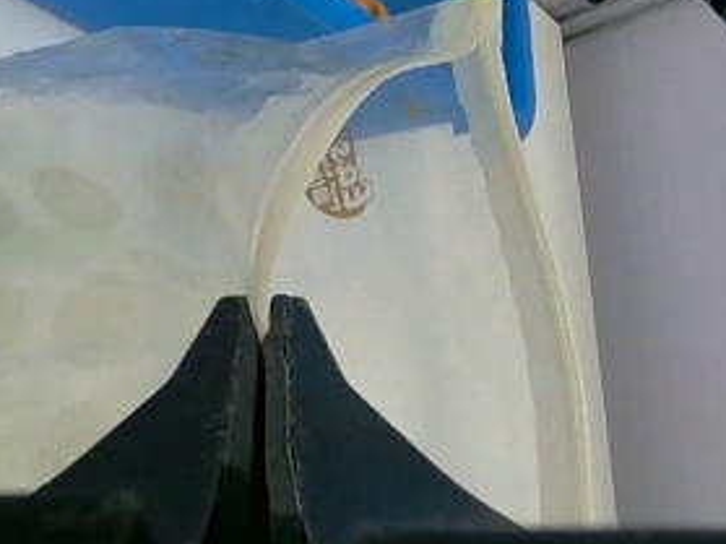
Query: Which is the closer of the two, pixel [248, 368] or pixel [662, 451]?
Result: Pixel [248, 368]
Query: Which is the closer of the two, pixel [409, 157] or pixel [683, 225]?
Result: Pixel [409, 157]
Query: Which is the closer of the two, pixel [383, 443] or pixel [610, 277]?
Result: Pixel [383, 443]
